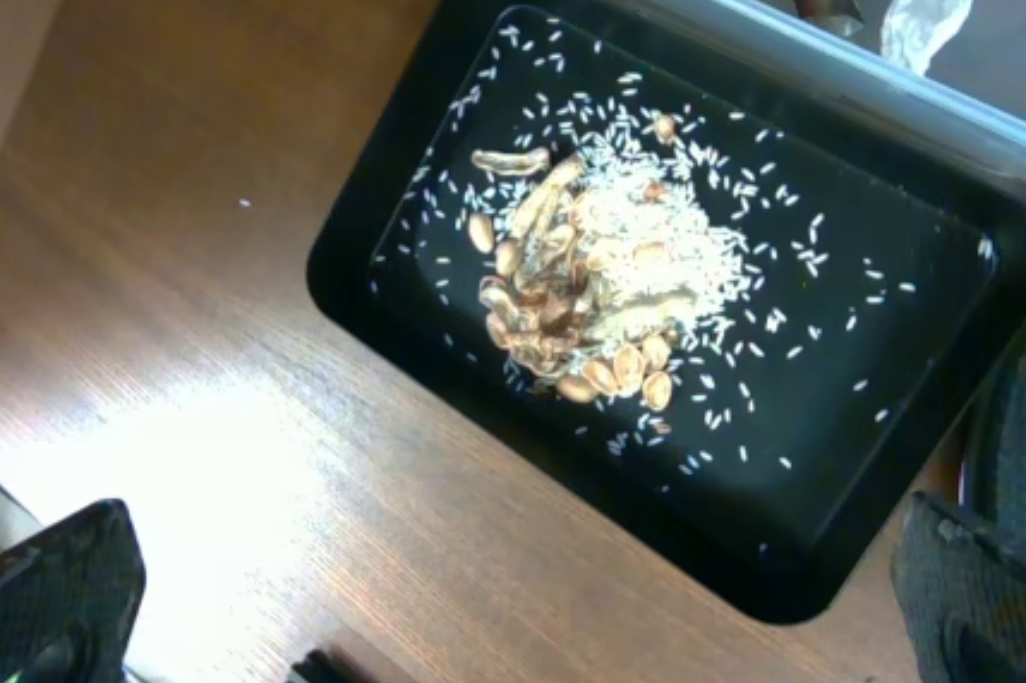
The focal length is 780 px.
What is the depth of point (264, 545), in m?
0.432
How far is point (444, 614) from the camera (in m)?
0.394
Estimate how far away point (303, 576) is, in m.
0.423
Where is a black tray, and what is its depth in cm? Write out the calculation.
Location: (765, 523)
Opposite edges: (372, 138), (938, 437)
Size in the image = √((938 - 372)² + (437 - 138)²) = 640 px
Physical size ≈ 28.1 cm
Depth = focal length × physical size / size in the image = 780 × 28.1 / 640 = 34.2 cm
